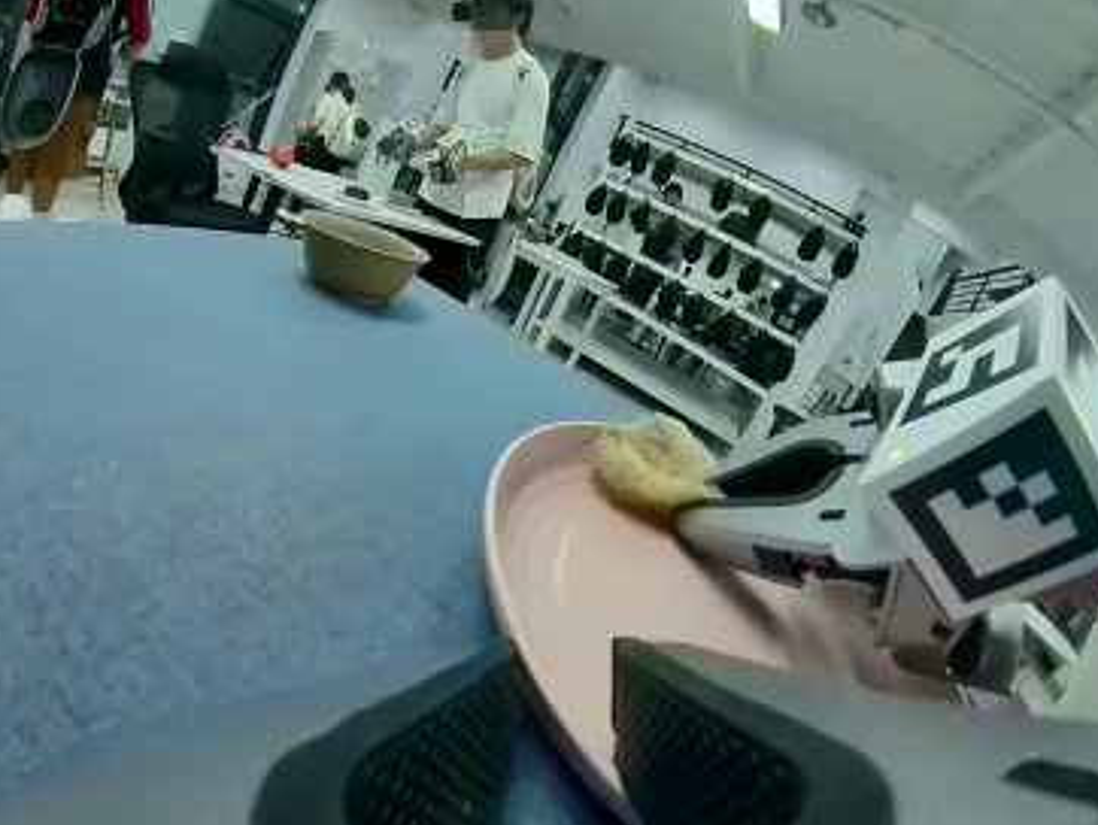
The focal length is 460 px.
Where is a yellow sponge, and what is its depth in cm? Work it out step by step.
Pixel: (650, 462)
Opposite edges: (641, 419), (664, 516)
Span in the image = √((664 − 641)² + (516 − 419)²) = 100 px
Real span ≈ 5.5 cm
Depth = focal length × real span / span in the image = 460 × 5.5 / 100 = 25.3 cm
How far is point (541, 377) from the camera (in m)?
0.41
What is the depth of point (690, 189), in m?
3.06
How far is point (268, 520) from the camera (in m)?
0.14
